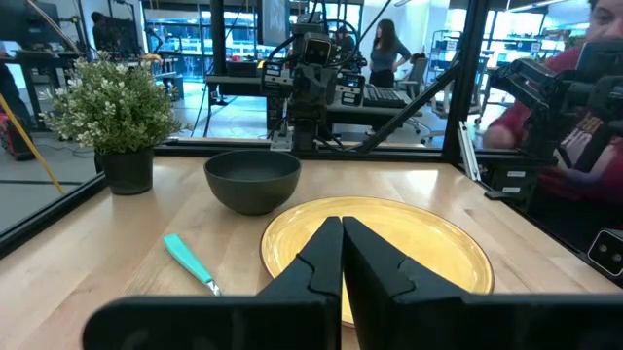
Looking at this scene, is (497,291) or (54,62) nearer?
(497,291)

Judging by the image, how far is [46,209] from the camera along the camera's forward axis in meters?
0.446

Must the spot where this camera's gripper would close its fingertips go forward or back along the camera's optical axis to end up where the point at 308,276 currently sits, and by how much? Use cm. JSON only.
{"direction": "back", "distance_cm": 4.5}

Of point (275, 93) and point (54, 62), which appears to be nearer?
point (275, 93)

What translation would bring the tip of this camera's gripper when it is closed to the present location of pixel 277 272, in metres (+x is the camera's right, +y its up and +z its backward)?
(-0.049, -0.082, -0.226)

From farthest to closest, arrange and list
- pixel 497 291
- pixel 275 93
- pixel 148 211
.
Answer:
1. pixel 275 93
2. pixel 148 211
3. pixel 497 291

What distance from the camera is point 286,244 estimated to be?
39.6 cm

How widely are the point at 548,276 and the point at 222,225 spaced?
427mm

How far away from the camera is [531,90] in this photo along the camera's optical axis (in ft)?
2.656

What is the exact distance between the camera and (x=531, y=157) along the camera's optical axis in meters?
0.787

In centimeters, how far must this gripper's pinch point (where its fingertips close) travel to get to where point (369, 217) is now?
37.6

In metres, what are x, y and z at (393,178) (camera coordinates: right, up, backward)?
(0.168, -0.001, -0.665)

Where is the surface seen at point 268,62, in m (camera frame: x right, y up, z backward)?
(-0.078, 0.196, -0.535)

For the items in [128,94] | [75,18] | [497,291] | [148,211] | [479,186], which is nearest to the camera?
[497,291]

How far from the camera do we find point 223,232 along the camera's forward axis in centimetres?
43.9

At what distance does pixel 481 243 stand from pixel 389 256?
0.430 m

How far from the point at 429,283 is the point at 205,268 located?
349 mm

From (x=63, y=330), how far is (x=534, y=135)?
0.962 m

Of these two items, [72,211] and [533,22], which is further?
[533,22]

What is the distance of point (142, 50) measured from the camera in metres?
4.028

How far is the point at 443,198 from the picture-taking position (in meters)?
0.578

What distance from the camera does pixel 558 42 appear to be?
12.464 feet

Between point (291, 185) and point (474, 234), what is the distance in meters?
0.280

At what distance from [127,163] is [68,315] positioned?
26.7cm

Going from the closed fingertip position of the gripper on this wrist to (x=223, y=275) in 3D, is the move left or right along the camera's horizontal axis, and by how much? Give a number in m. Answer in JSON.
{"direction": "left", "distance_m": 0.113}

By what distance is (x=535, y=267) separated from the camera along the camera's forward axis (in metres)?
0.390

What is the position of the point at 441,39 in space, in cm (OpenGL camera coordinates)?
(154.1, 167.9, -378.3)
